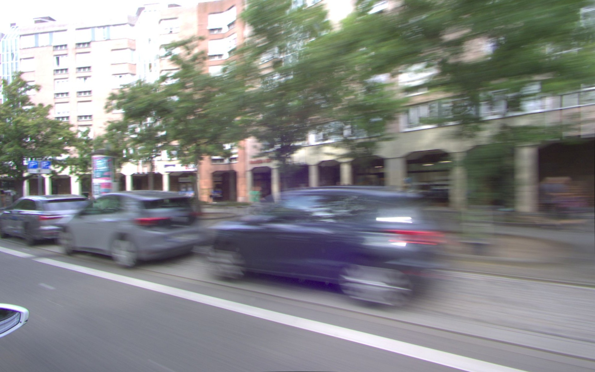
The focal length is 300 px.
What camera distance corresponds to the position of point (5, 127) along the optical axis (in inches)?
745

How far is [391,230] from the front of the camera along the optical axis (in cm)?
376

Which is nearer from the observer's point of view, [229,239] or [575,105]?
[229,239]

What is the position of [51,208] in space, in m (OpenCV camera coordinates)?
(-7.27, 0.48, 8.99)

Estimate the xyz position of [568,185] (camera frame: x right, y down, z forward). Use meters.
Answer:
(14.17, -0.29, 15.91)

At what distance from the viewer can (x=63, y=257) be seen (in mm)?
7344

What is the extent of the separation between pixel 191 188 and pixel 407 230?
35.5 m

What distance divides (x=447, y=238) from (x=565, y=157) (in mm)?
12860

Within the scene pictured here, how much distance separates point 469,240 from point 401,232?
3582 millimetres

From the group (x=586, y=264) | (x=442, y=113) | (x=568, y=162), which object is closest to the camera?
(x=586, y=264)

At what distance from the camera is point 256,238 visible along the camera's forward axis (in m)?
4.78

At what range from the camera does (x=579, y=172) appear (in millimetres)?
15663

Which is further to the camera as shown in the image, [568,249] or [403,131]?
[403,131]

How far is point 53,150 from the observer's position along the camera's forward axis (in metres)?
21.1

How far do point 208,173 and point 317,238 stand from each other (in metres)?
30.7

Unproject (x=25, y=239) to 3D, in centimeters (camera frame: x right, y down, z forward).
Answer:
(-901, 153, 1007)

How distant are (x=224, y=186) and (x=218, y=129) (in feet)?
70.2

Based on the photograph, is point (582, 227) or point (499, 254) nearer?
point (499, 254)

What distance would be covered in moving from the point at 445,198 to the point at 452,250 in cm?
1472

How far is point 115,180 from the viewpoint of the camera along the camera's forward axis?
70.0 ft

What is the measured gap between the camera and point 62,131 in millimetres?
22717

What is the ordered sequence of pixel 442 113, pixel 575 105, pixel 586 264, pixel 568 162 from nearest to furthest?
pixel 586 264 < pixel 442 113 < pixel 575 105 < pixel 568 162

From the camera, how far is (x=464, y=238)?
7533mm
